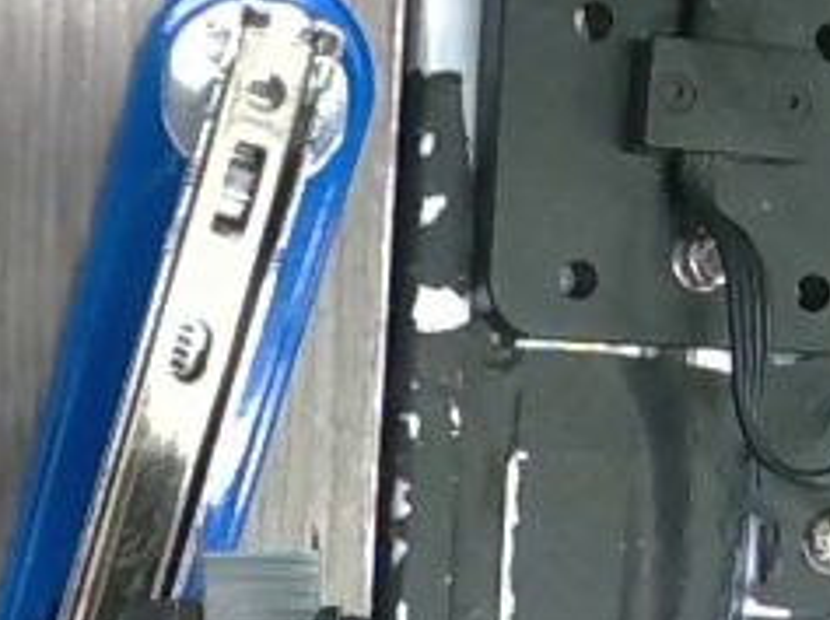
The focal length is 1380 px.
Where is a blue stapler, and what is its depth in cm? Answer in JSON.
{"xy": [250, 85], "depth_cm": 19.0}
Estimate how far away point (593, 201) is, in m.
0.22
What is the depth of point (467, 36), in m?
0.22
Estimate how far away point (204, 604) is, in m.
0.15
